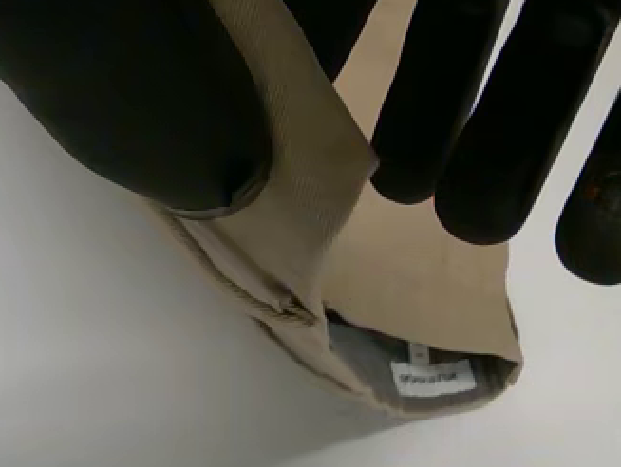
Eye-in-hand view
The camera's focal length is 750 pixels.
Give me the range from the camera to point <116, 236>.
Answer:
0.345 m
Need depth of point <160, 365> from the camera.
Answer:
0.330 m
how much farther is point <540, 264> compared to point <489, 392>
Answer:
0.066 m
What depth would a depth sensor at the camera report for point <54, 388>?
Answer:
0.305 m
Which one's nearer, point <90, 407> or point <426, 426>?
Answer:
point <90, 407>
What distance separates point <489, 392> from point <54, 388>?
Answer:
0.232 m
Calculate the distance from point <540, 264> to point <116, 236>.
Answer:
0.273 m
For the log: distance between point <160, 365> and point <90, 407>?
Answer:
0.035 m
